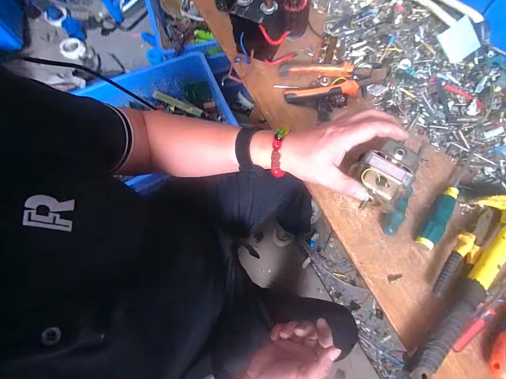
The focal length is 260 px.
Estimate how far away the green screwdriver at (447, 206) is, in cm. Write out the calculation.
Edge pixels: (471, 151), (423, 247)
Real size across the view ~ 16.9 cm
Size in pixels = sqrt((471 - 423)**2 + (247 - 151)**2) = 107 px
Distance from the camera = focal length * real size / size in pixels = 260 * 16.9 / 107 = 41.1 cm
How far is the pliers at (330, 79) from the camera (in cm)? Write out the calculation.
Edge pixels: (274, 85), (385, 78)
Real size across the view ~ 19.9 cm
Size in pixels = sqrt((385 - 274)**2 + (85 - 78)**2) = 111 px
Distance from the camera = focal length * real size / size in pixels = 260 * 19.9 / 111 = 46.6 cm
